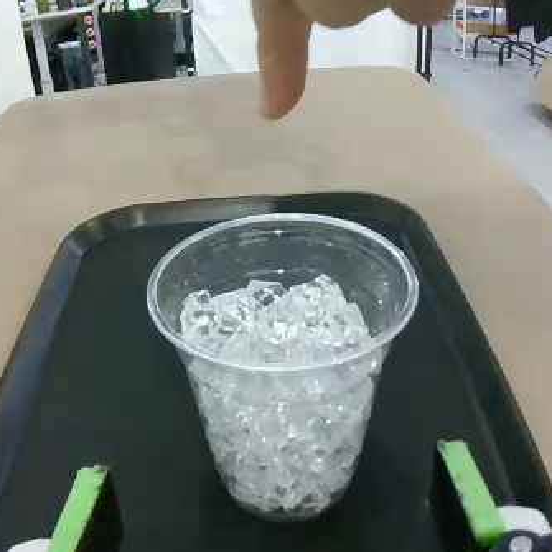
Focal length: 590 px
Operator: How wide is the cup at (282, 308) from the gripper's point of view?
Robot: Approximately 3.3 inches
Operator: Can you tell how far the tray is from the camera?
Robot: Approximately 12.3 inches
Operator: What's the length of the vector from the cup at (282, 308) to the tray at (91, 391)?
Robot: Approximately 5.7 inches
